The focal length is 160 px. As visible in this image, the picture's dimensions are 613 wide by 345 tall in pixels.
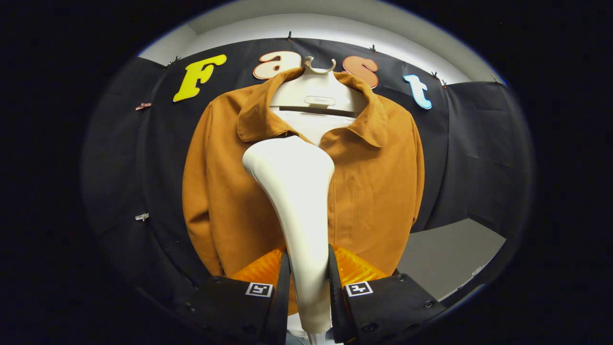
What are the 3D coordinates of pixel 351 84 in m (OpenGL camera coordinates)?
(0.068, 0.172, -0.200)

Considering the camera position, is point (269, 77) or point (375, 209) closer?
point (375, 209)

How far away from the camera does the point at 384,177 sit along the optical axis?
8.48 inches

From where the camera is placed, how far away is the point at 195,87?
19.92 inches

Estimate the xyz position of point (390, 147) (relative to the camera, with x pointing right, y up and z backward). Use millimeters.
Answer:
(124, 56, -214)

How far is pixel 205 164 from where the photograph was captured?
20.8cm

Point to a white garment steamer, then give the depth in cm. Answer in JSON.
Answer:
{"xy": [297, 191], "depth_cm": 11.3}

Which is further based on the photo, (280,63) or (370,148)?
(280,63)

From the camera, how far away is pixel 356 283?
0.211 feet

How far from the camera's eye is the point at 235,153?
0.20 m

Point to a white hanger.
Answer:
[318, 81]

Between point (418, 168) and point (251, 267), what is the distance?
28.0cm

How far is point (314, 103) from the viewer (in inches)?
7.66

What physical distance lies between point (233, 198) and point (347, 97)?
235 mm

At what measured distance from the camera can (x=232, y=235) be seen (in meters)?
0.20

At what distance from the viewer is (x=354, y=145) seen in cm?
20.2

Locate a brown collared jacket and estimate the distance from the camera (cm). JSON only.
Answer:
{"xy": [378, 191], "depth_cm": 21.6}

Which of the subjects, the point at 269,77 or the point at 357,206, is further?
the point at 269,77

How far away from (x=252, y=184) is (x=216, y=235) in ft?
0.40

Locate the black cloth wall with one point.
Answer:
(479, 153)

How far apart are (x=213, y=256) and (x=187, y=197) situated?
0.14m
